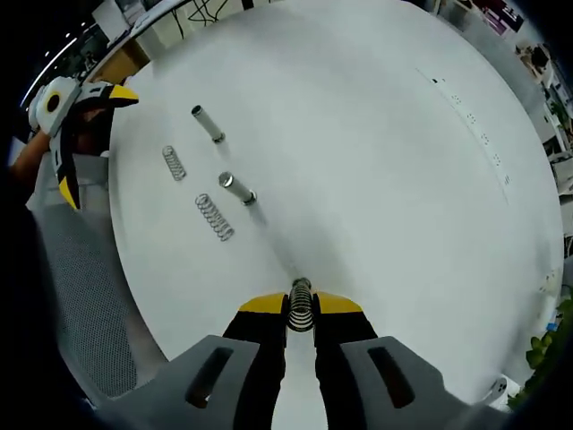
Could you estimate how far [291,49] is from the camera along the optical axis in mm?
226

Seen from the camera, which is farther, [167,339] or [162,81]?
[162,81]

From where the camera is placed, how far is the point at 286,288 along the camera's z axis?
16.7 centimetres

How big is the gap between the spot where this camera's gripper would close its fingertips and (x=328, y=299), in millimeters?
32

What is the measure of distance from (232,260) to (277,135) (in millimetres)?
138

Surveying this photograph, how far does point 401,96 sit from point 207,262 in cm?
31.9

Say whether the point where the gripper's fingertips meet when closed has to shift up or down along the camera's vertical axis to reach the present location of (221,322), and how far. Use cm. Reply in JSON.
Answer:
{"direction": "down", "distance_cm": 5.4}

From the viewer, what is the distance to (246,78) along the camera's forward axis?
21.7 cm

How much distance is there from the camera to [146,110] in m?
0.229

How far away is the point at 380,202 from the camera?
0.574 feet

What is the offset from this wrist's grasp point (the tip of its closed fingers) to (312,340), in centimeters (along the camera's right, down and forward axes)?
(1.4, 6.5, 3.0)

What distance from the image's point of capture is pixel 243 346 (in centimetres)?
5.4

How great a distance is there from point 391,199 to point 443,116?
176 mm

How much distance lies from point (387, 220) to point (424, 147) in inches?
4.35

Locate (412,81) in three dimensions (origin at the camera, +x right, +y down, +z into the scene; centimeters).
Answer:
(18.5, -20.5, 20.3)

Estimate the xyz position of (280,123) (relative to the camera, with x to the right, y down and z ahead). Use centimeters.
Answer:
(-1.5, -10.0, 19.8)

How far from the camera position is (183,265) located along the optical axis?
0.581ft

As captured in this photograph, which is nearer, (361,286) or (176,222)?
(361,286)

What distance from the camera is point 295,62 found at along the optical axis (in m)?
0.218

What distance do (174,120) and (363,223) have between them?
0.935 ft

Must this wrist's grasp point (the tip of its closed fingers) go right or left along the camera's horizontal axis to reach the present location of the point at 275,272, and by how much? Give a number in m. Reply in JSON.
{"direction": "left", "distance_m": 0.022}

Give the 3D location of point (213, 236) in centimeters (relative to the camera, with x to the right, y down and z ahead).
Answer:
(-8.2, 2.6, 18.0)

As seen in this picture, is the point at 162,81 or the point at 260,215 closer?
the point at 260,215

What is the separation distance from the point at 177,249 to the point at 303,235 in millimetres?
140

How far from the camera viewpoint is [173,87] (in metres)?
0.232
